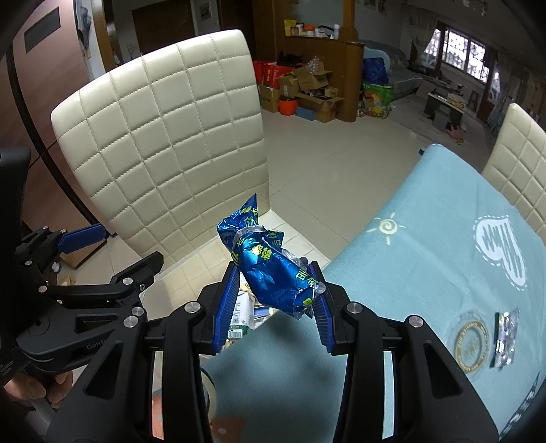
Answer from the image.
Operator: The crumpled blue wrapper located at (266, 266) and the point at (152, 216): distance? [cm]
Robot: around 39 cm
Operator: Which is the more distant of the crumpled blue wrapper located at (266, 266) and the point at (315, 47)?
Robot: the point at (315, 47)
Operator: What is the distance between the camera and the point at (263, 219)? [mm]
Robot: around 632 mm
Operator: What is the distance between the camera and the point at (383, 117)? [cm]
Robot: around 199 cm
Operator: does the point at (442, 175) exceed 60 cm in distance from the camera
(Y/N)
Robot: N
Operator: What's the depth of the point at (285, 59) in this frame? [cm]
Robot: around 173 cm
